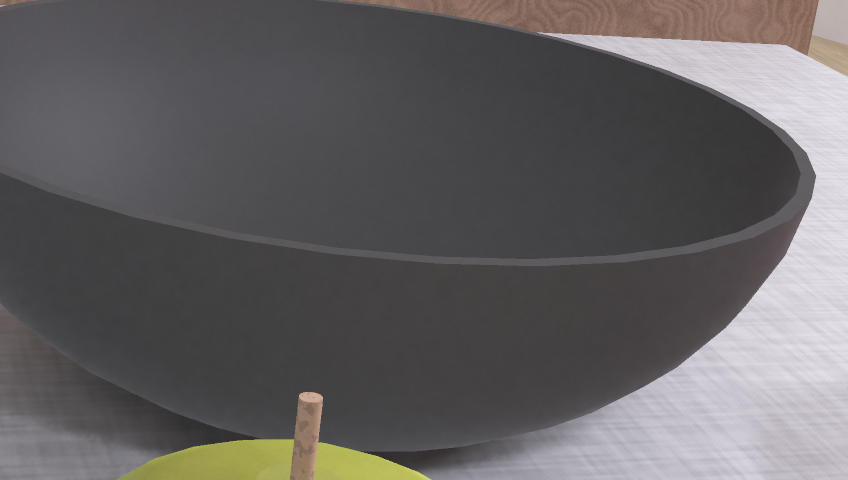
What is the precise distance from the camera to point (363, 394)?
27.5 cm

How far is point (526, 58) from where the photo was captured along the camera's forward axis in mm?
417

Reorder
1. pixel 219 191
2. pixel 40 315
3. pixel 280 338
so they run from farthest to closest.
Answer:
pixel 219 191
pixel 40 315
pixel 280 338

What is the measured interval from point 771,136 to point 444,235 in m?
0.088

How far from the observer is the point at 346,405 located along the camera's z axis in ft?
0.913

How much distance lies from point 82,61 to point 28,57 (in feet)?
0.054

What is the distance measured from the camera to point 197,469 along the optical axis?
0.180 m

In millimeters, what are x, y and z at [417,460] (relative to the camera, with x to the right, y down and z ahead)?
(-1, 42, 322)

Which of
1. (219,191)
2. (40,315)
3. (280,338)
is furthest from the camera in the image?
(219,191)

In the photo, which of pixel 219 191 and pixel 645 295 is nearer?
pixel 645 295

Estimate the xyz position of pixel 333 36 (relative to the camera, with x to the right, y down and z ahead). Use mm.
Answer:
(-23, -51, 424)

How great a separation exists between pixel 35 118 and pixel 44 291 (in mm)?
108

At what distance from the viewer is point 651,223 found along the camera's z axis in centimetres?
38.4

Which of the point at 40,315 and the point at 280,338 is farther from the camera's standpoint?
the point at 40,315

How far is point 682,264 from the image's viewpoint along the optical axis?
27.6 centimetres

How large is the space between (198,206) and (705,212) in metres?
0.119

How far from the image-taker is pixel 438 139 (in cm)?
42.1

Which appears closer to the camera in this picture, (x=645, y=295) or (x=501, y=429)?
(x=645, y=295)

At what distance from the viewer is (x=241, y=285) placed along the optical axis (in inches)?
10.22

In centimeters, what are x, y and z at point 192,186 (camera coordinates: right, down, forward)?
(-5.5, -1.3, 40.3)

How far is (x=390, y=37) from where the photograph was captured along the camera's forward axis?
42.5 centimetres

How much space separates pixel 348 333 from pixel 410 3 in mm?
422

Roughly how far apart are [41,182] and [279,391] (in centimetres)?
5.1
